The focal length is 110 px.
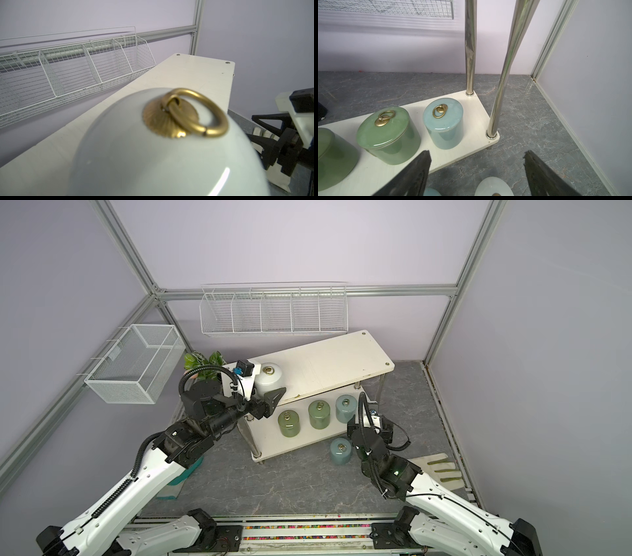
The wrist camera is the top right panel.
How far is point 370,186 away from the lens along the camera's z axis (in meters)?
0.205

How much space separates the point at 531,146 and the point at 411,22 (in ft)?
2.029

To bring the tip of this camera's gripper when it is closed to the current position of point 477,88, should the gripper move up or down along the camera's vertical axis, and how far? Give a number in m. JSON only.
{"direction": "up", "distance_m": 0.080}

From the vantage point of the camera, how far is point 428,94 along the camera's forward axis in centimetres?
47.7

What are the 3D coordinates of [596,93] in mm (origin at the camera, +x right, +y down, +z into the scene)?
(386, -6, 350)

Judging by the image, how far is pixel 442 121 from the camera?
207 mm

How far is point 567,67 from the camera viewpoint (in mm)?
449

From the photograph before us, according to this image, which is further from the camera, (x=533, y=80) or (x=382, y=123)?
(x=533, y=80)

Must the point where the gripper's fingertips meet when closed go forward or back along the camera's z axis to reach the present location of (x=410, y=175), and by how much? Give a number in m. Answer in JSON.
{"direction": "back", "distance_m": 0.025}

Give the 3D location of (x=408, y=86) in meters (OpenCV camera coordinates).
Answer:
(-0.306, -0.036, 0.500)

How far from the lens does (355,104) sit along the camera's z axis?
0.409 meters

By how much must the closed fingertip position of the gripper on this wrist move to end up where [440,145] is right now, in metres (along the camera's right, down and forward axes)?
(-0.080, 0.055, 0.151)

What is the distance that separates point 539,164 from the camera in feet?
0.244

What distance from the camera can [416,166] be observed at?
78 millimetres

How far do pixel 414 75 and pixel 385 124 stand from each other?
424 mm

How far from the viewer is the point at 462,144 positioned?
272 mm

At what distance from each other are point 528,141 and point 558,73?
1.092ft

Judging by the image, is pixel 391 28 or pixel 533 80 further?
pixel 533 80

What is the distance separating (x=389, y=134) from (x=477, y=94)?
14.03 inches

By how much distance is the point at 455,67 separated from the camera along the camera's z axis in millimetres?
587

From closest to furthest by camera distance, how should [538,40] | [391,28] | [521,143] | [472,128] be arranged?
1. [472,128]
2. [521,143]
3. [391,28]
4. [538,40]

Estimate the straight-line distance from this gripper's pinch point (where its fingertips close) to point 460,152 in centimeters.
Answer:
18.3

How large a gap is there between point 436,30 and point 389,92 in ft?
1.041

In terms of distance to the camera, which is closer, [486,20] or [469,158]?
[469,158]

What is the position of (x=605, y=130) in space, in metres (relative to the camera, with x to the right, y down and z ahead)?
(0.388, 0.098, 0.329)

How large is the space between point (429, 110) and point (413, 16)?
411 mm

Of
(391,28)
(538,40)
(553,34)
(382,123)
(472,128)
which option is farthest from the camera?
(538,40)
